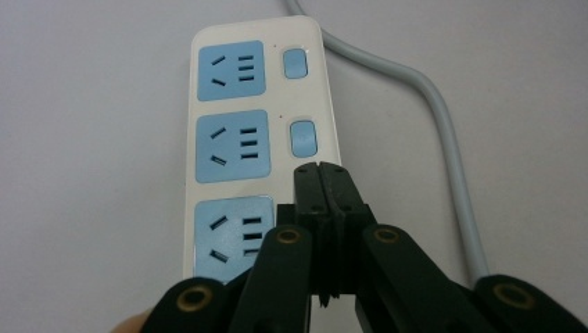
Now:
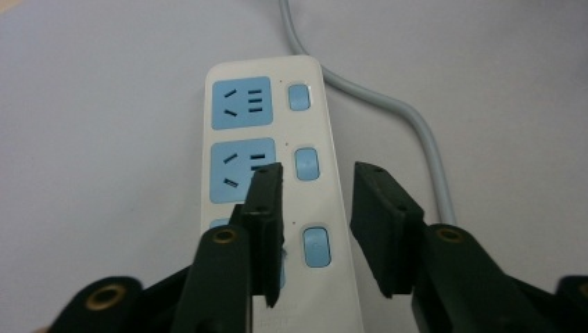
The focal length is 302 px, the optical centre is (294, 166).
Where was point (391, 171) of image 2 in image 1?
[399, 147]
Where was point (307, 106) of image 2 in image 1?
[304, 73]
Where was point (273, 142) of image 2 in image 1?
[266, 114]
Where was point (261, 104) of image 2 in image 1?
[252, 72]
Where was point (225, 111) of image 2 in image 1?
[212, 81]
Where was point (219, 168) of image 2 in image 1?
[206, 144]
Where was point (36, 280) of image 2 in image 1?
[16, 266]
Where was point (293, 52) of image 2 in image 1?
[289, 12]
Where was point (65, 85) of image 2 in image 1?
[43, 55]
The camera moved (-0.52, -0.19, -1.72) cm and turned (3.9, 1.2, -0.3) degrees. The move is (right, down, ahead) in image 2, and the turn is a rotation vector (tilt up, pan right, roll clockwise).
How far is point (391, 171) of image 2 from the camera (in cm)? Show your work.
Same point in image 1: (399, 147)
Lens distortion: small
With the camera's turn undone = (399, 147) rotated by (-3.9, -1.2, 0.3) degrees = (392, 168)
Shift in y = 168 − 171 = -3 px, too small to triangulate
Depth ≈ 18.4 cm
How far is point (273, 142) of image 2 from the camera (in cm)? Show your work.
Same point in image 1: (266, 114)
Lens distortion: small
With the camera's turn undone = (266, 114) rotated by (-3.9, -1.2, 0.3) degrees = (260, 135)
Shift in x = 260 − 273 = -13 px
Pixels from centre = 260 − 294 = -34 px
Depth = (focal length × move right − pixels from centre × move ahead) / shift = (302 × (-0.52) − (-34) × (-1.72)) / (-13) = (-157.04 − 58.48) / (-13) = -215.52 / (-13) = 16.6 cm
